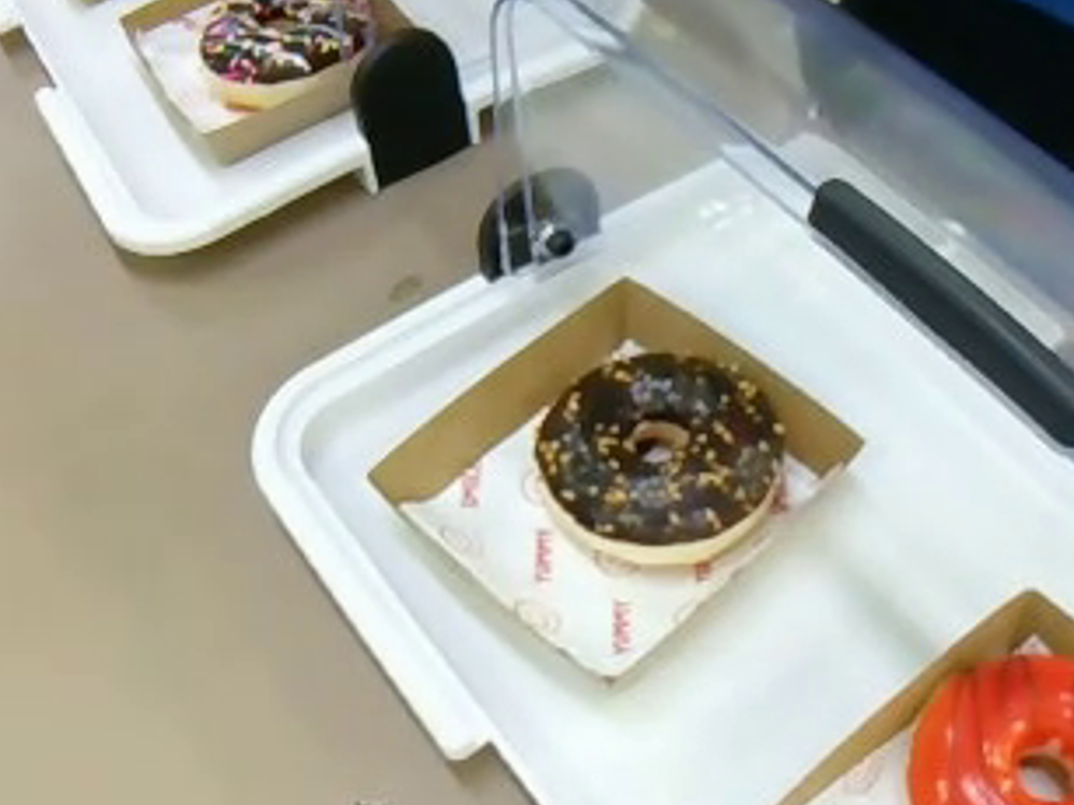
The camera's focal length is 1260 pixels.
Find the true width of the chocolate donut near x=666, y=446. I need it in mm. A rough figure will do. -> 92
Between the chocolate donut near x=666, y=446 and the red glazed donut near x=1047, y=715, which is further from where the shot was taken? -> chocolate donut
